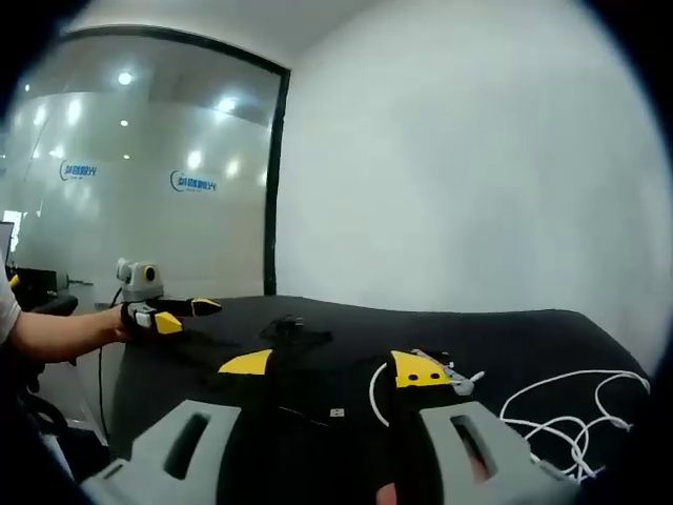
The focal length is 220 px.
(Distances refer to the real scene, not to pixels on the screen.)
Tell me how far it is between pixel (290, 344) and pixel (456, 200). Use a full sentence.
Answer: A string stretched from pixel (290, 344) to pixel (456, 200) would measure 558 mm.
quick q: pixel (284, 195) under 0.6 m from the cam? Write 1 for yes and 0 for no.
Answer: 0
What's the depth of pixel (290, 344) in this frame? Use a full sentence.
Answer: Along the camera's viewing axis, pixel (290, 344) is 379 mm out.
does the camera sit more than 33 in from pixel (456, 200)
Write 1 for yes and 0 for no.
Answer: 0
